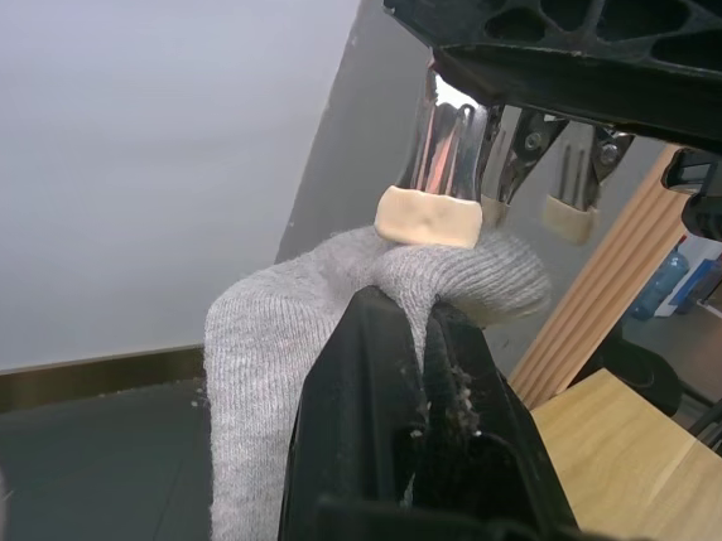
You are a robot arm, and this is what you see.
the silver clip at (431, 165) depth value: 95 mm
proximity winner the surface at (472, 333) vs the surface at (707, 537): the surface at (472, 333)
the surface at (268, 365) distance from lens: 96 mm
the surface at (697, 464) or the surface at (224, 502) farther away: the surface at (697, 464)
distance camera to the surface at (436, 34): 80 mm
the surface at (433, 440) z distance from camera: 66 mm
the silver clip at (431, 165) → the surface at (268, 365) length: 49 mm
